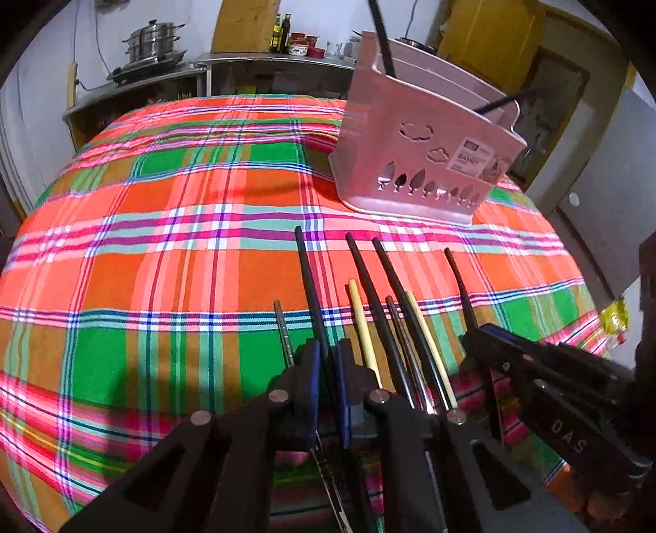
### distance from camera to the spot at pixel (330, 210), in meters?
Roughly 0.185m

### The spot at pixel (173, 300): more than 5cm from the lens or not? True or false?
True

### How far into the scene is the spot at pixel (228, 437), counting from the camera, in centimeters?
Roughly 6.2cm

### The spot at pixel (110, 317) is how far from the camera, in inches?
Roughly 4.1in

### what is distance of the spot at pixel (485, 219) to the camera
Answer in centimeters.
Roughly 23.5cm

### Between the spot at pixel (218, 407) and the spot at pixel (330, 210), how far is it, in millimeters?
Roughly 152mm

